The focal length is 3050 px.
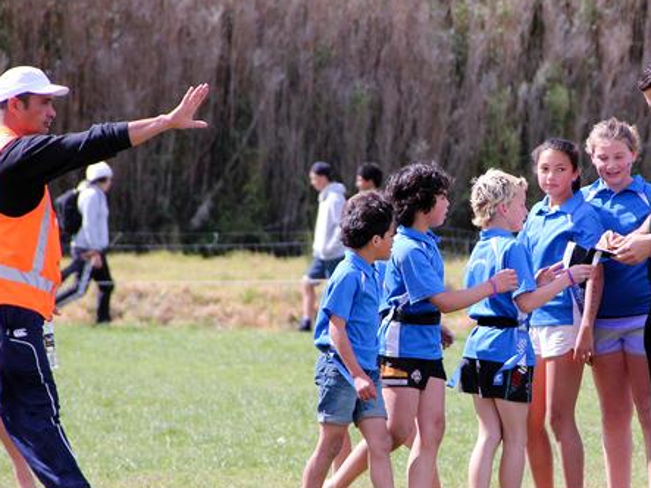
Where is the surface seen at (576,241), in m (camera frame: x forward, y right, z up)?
(15.81, 1.30, 0.01)

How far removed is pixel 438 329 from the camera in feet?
50.4

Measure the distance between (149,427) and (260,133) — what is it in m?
25.4

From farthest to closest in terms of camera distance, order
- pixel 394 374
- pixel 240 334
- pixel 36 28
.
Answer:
pixel 36 28 > pixel 240 334 > pixel 394 374

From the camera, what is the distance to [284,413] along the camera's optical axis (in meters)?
25.3

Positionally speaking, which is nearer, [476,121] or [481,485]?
[481,485]

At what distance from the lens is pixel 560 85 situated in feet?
163

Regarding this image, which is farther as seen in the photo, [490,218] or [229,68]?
[229,68]

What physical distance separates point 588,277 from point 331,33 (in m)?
34.3

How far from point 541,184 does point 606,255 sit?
2.12 feet

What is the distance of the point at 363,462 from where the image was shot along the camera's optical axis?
15.2m

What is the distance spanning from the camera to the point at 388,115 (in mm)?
48953

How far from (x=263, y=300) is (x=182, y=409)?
46.0ft

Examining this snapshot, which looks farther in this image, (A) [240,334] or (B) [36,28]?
(B) [36,28]

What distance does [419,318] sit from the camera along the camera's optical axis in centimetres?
1516

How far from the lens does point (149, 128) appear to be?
13.7 meters

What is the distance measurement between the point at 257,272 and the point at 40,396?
28.5m

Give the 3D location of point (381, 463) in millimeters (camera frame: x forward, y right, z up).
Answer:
(14828, 271, -1068)

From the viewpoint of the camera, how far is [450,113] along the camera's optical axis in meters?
49.6

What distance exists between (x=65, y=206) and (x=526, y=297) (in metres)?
22.1

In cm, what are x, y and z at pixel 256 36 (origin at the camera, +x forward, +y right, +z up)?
(4900, -111, 334)

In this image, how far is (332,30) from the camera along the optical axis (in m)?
49.4

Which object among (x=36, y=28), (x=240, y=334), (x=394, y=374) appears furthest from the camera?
(x=36, y=28)
